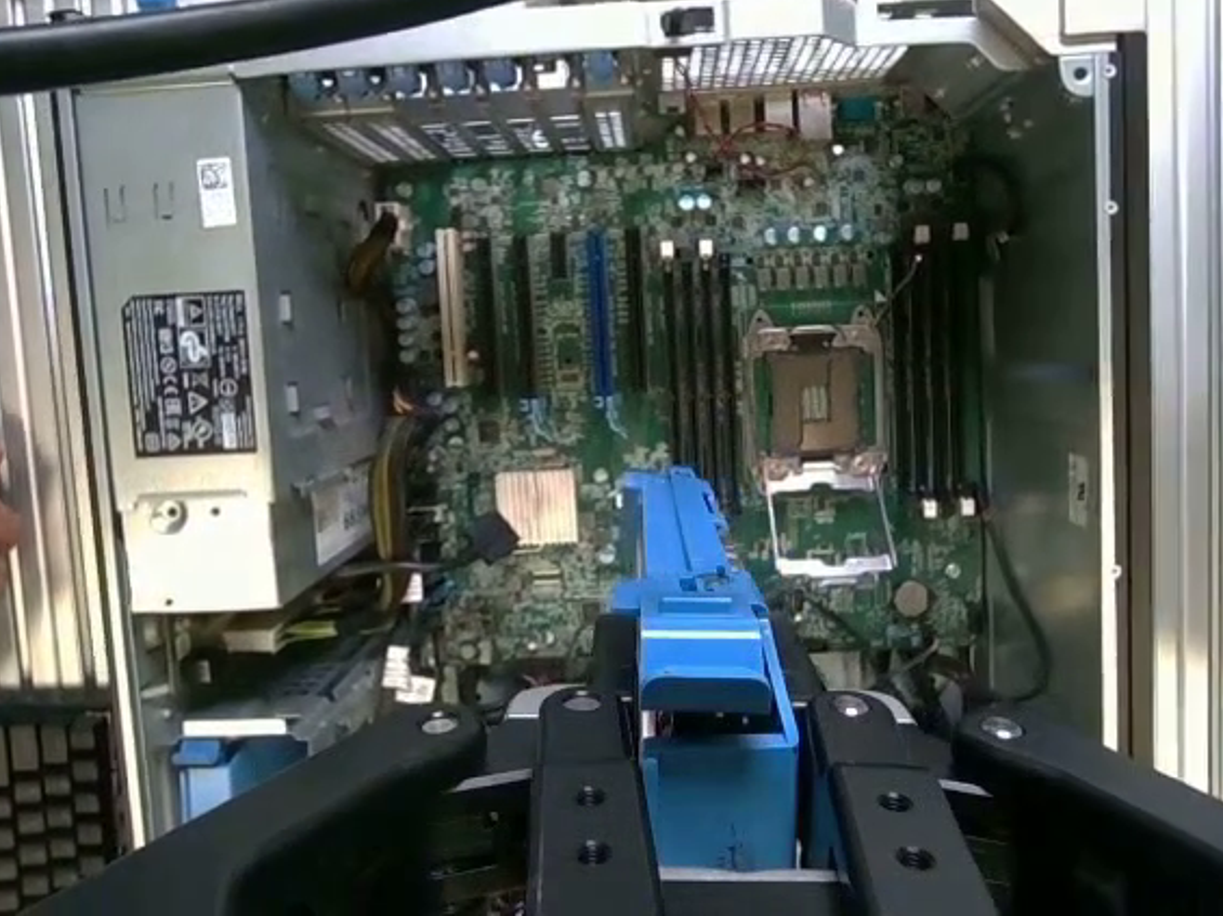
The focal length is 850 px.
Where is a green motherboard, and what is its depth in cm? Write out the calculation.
Location: (598, 304)
Endpoints: (436, 402), (972, 369)
Apparent size = √((972 - 436)² + (402 - 369)²) = 537 px
True size ≈ 30.0 cm
Distance from the camera = focal length × true size / apparent size = 850 × 30.0 / 537 = 47.5 cm
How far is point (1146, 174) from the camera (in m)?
0.32
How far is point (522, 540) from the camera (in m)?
0.48
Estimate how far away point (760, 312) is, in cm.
47.5
